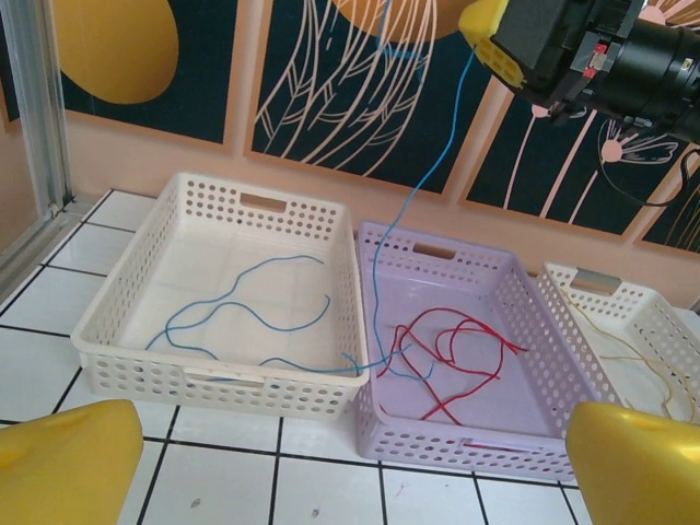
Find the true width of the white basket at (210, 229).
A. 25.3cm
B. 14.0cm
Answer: A. 25.3cm
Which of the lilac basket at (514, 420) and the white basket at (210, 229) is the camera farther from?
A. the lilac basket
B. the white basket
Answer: B. the white basket
